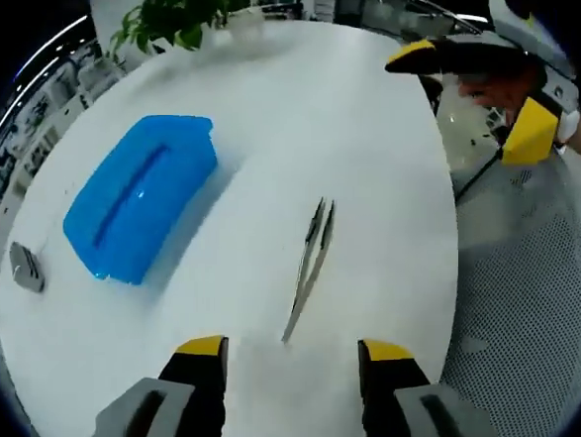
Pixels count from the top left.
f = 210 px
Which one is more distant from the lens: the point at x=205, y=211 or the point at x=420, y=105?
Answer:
The point at x=420, y=105.
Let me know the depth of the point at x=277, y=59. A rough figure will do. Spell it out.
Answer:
Thirty-seven centimetres.
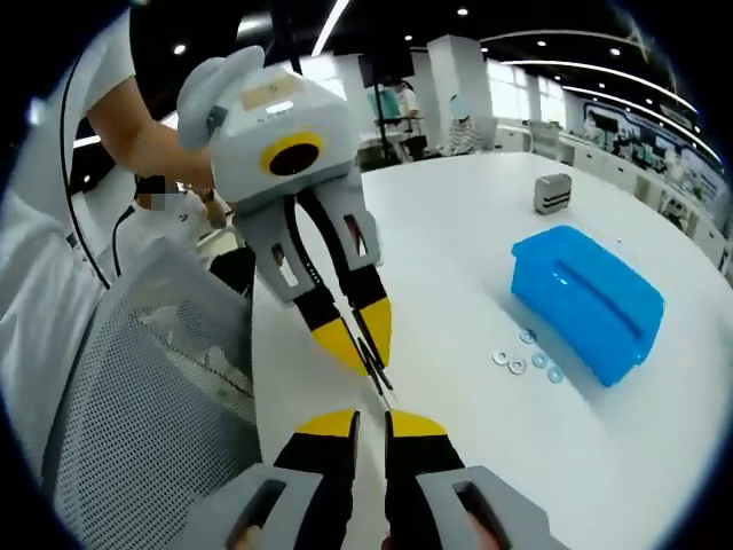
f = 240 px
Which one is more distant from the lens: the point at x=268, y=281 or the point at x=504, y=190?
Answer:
The point at x=504, y=190.
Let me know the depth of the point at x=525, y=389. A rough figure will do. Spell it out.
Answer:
Fifteen centimetres.
